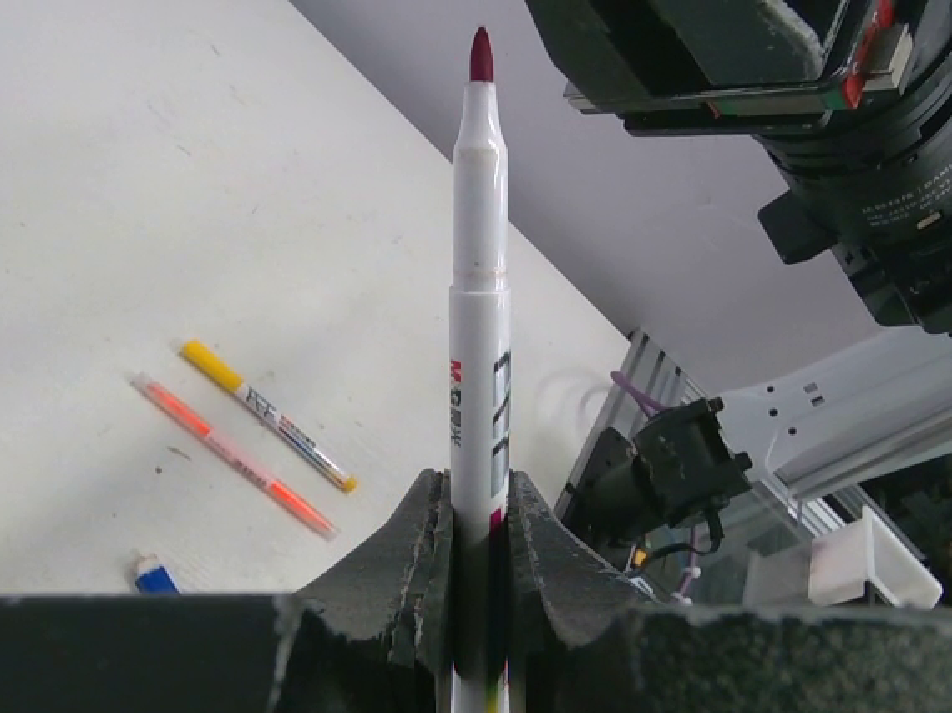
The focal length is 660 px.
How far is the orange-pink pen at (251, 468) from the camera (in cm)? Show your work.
Actual span ≈ 15.2 cm
Edge pixels: (136, 377), (333, 534)
Apparent span = √((333 − 136)² + (534 − 377)²) = 252 px
Depth = focal length × actual span ÷ apparent span = 660 × 15.2 ÷ 252 = 39.8 cm
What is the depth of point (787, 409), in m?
0.475
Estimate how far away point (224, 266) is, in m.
0.474
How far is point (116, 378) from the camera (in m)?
0.384
